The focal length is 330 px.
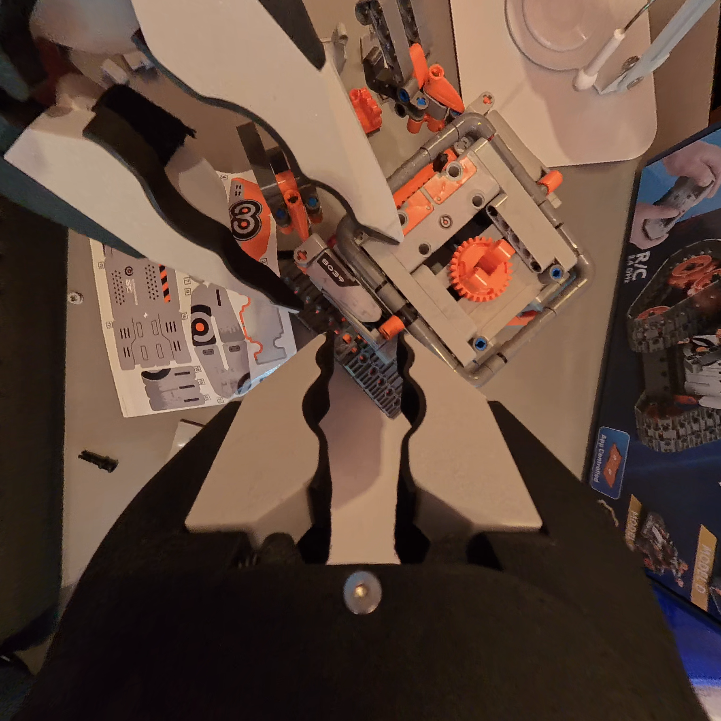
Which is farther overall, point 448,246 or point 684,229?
point 684,229

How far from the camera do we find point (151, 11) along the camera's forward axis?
0.07 metres

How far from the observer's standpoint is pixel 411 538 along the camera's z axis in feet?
0.86

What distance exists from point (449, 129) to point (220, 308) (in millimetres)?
167

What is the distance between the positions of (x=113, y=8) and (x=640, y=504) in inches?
14.06

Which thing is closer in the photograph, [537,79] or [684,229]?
[684,229]

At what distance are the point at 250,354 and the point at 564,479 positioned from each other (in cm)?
20.1

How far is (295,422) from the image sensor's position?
86 mm

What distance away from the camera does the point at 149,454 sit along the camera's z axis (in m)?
0.24

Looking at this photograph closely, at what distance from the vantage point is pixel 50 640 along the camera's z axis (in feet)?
0.77

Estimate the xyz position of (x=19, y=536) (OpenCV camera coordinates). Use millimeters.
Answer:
(-222, 114, 214)

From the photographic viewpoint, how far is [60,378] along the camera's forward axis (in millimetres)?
228

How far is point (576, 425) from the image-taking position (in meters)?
0.28

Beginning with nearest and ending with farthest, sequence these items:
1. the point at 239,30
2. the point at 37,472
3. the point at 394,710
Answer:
the point at 394,710 < the point at 239,30 < the point at 37,472

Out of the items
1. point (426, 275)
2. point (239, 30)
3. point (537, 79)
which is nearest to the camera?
point (239, 30)

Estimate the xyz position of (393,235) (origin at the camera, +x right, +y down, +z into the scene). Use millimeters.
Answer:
(13, -49, 129)

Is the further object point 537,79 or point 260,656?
point 537,79

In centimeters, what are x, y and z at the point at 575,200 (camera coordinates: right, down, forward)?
(17.9, -13.4, 27.1)

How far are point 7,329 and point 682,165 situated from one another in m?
0.48

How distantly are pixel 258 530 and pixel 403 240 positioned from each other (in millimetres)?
115

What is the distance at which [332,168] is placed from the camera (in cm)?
10.1

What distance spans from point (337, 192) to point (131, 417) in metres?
0.23

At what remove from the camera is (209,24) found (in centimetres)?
7.4
